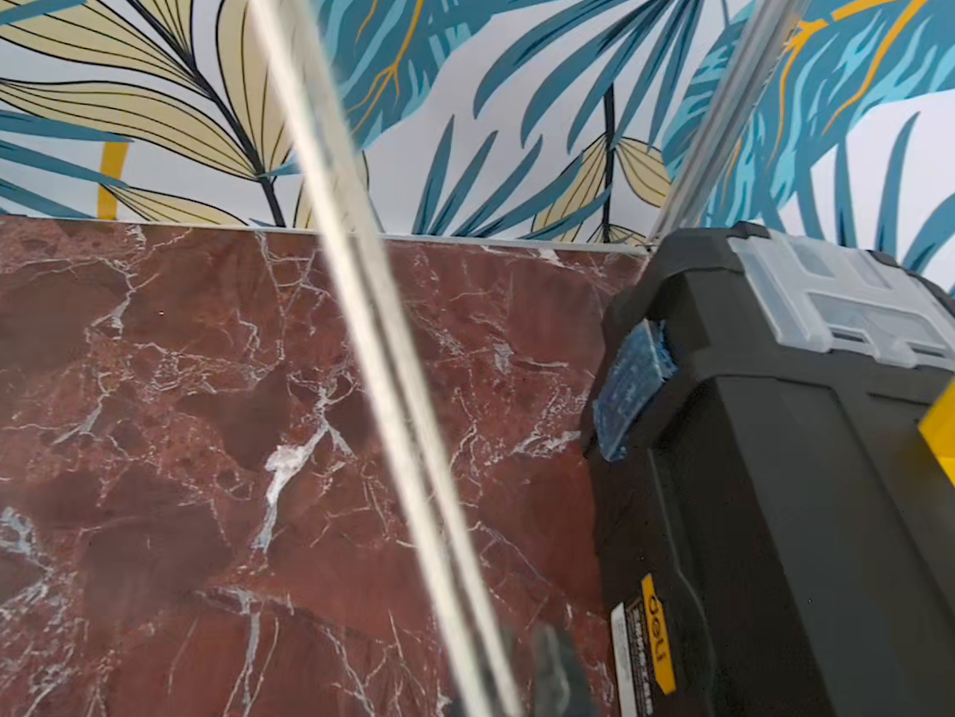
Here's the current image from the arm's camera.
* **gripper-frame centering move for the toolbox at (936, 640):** right: 13.1cm, down: 7.7cm
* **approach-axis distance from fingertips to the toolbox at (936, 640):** 6.1cm
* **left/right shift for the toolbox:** right: 13.1cm
